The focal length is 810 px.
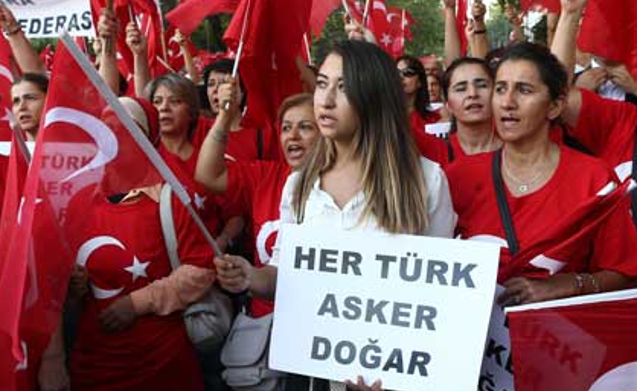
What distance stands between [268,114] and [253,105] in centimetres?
10

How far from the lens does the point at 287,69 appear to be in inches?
170

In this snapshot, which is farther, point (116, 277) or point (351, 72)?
point (116, 277)

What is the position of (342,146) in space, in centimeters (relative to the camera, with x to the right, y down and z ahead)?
(8, -16, 275)

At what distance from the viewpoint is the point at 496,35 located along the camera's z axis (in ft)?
116

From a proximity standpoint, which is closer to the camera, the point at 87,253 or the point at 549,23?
the point at 87,253

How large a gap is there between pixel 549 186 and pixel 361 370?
93 centimetres

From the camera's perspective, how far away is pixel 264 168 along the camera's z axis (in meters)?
3.76

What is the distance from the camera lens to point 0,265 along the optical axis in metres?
2.75

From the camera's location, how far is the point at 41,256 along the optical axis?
2654mm

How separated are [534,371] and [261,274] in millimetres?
994

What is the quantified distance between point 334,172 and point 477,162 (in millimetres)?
585

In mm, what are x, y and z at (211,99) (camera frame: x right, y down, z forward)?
(-733, -654, 5595)

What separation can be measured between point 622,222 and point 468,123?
1.40 metres

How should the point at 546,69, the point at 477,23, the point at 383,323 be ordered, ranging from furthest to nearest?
the point at 477,23 → the point at 546,69 → the point at 383,323

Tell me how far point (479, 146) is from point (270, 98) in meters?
1.15

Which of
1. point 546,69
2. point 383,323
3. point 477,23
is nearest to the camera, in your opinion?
point 383,323

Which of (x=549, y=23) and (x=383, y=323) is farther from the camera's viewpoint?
(x=549, y=23)

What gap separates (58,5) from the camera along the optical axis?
22.4 feet

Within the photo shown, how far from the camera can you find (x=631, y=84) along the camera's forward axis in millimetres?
4862

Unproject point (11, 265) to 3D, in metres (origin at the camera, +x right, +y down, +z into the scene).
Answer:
(-0.97, 0.22, 2.57)

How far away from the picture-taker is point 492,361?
2756 millimetres

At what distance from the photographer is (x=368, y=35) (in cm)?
467
